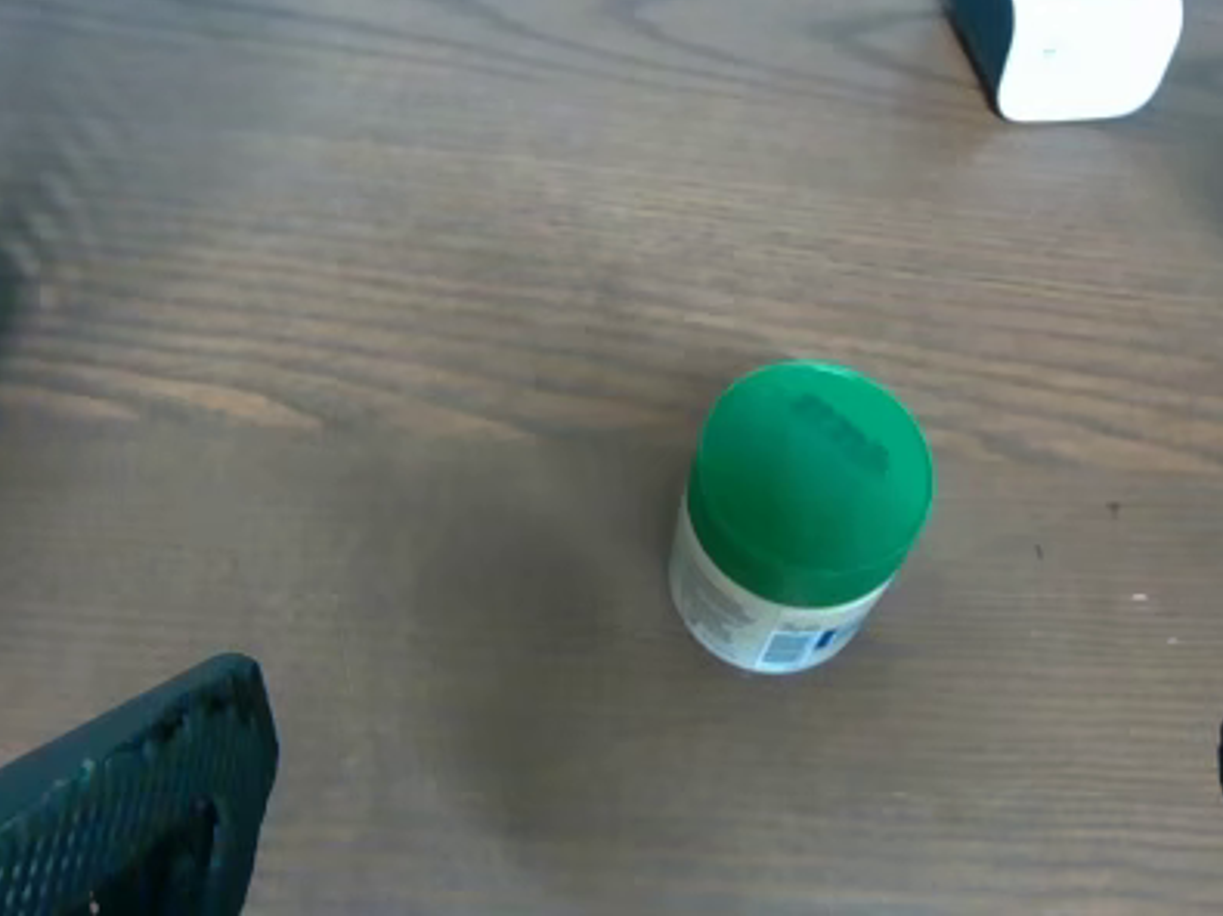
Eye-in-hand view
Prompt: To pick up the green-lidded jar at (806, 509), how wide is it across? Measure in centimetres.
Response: 6 centimetres.

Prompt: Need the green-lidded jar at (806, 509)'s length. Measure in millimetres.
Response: 97 millimetres.

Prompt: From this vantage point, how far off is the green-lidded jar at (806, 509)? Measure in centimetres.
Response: 26 centimetres.

